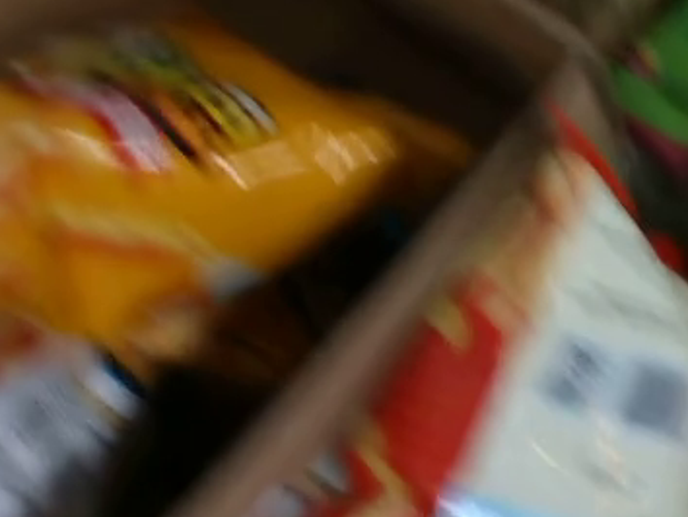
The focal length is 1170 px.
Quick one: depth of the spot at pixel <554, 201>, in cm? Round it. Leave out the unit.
30

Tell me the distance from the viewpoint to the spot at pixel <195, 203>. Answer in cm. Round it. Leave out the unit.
35

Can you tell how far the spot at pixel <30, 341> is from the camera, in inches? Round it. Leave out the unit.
14

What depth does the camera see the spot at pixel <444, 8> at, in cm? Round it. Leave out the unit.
39

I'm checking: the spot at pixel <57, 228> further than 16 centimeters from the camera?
Yep.

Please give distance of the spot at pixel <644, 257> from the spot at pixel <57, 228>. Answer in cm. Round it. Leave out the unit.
17

